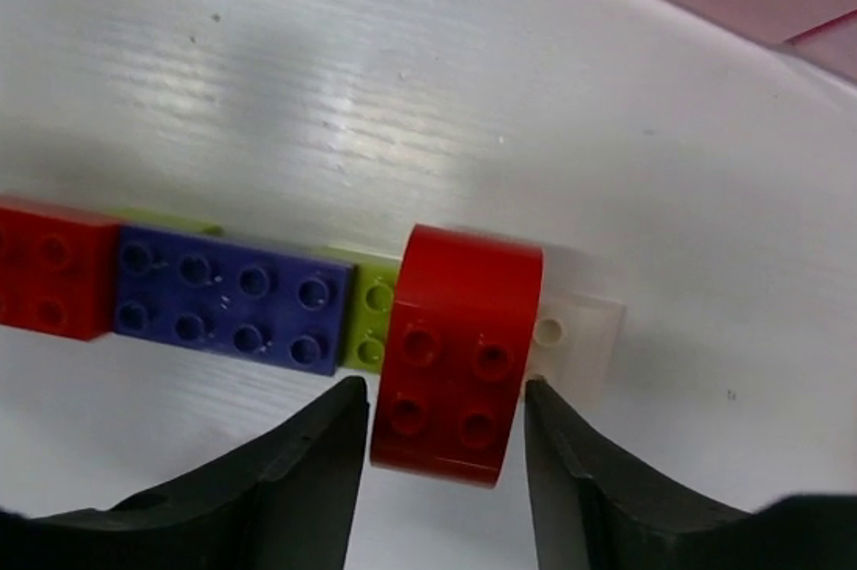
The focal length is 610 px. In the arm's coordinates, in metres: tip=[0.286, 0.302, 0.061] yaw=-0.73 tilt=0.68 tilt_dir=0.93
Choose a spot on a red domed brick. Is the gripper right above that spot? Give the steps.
Red domed brick: pixel (458, 354)
Spot straight below the gripper: (443, 393)
Gap right in the image: about 0.004 m
Gap up in the image: about 0.013 m
Image right, in the arm's axes = (cos(yaw), sin(yaw)) = (cos(-0.73), sin(-0.73)) = (0.745, -0.667)
Image up, in the arm's axes = (-sin(yaw), cos(yaw)) = (0.667, 0.745)
Move = gap right * image right + gap up * image up = 0.004 * (0.745, -0.667) + 0.013 * (0.667, 0.745) = (0.012, 0.007) m
Target = tip + move = (0.286, 0.302) + (0.012, 0.007) = (0.298, 0.309) m
Distance to move = sqrt(0.012^2 + 0.007^2) = 0.014 m
Lined up (within 0.02 m)? 0.014 < 0.02, so yes
